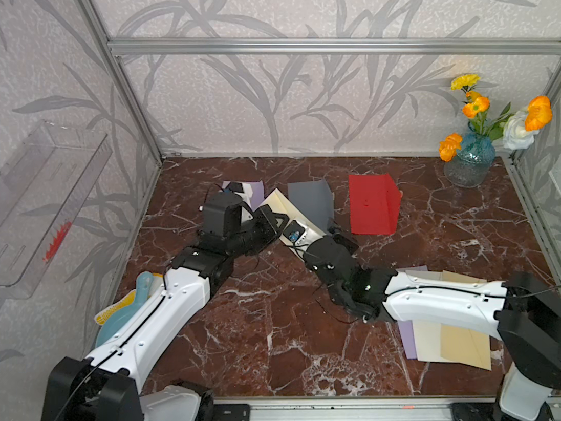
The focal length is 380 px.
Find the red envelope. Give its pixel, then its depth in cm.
(375, 200), 112.3 cm
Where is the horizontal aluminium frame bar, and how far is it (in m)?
(118, 48), 0.950 m
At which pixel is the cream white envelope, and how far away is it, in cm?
(427, 332), 86.5 cm
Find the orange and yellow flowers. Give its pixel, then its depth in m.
(517, 130), 0.829 m
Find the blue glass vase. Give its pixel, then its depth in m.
(471, 165), 1.075 m
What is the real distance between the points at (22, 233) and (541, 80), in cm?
130.3
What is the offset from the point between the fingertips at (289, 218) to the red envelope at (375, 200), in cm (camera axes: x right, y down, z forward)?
23.1, -3.2, 29.9
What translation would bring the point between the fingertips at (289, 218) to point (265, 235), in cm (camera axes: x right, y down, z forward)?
-3.9, 2.5, -9.2
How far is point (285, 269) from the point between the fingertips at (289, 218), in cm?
21.0
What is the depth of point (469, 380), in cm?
80.9
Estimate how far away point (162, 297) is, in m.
0.519
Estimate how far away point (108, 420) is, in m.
0.397
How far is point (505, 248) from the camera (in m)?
1.020
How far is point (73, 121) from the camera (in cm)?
86.8
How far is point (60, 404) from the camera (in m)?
0.403
